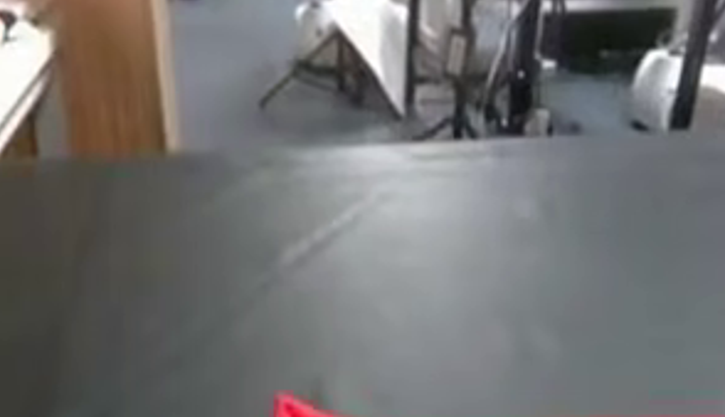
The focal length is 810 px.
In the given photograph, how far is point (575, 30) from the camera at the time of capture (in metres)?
4.00

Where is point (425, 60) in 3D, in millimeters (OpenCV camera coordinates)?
(244, -601, 3455)

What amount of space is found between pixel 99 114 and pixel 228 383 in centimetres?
81.2

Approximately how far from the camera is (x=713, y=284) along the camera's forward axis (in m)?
0.38

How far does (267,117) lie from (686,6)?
1.88 meters

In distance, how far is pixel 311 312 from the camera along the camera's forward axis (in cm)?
34.8

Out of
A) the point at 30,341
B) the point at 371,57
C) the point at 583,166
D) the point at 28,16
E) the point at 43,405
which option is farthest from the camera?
the point at 371,57

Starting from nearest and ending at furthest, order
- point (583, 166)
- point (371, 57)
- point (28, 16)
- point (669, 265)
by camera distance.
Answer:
point (669, 265)
point (583, 166)
point (28, 16)
point (371, 57)

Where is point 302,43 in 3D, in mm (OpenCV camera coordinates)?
(-306, -795, 4003)

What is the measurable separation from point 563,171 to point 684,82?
209.2 cm

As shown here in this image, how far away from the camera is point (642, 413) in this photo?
0.30 m

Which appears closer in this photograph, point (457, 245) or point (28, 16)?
point (457, 245)

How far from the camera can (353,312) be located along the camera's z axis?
350 mm

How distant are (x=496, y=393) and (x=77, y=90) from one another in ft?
2.92

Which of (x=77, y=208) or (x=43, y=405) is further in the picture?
(x=77, y=208)

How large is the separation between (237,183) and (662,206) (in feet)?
0.76

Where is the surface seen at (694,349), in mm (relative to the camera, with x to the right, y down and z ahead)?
(130, 56, 335)

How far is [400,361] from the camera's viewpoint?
1.046ft

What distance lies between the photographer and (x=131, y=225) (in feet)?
1.38

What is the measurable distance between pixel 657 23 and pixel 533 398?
3.97m

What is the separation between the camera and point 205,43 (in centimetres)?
435.4

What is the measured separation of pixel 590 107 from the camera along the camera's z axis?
337.8 centimetres

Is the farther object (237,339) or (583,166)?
(583,166)
